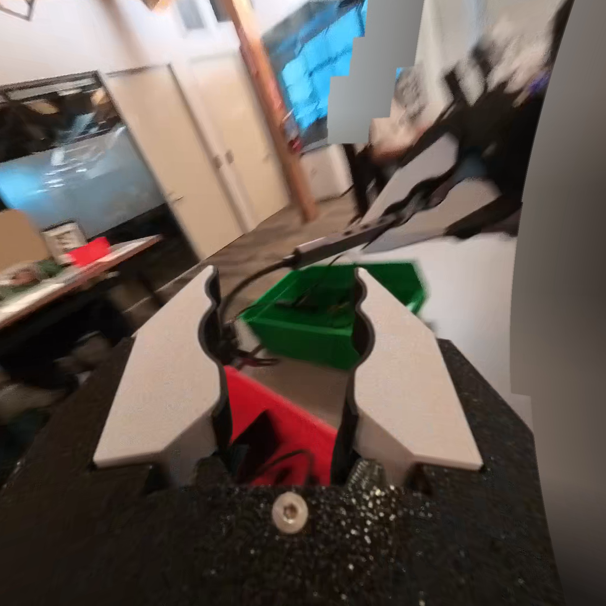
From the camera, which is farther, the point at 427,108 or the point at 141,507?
the point at 427,108

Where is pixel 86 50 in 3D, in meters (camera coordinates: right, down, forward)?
(-2.340, -2.718, 3.158)

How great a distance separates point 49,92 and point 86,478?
4.485 meters

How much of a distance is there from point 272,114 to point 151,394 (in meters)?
4.052

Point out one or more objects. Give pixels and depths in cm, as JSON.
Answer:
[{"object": "green bin", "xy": [300, 333], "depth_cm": 51.6}]

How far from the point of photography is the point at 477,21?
4.835m

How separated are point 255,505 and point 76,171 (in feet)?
14.031

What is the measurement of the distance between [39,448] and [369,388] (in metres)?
0.072

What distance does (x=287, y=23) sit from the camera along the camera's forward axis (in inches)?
174.83

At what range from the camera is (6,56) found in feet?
8.848

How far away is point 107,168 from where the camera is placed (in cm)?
343.1

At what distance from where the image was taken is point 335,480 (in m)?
0.315

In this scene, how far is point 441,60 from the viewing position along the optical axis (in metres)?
4.876

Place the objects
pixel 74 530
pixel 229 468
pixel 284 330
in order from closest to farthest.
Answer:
pixel 74 530 < pixel 229 468 < pixel 284 330

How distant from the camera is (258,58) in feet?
10.621

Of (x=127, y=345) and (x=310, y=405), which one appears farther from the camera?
(x=310, y=405)

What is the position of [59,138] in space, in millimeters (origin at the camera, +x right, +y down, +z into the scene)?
(-2572, -1730, 3085)

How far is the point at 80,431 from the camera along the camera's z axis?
0.063 meters
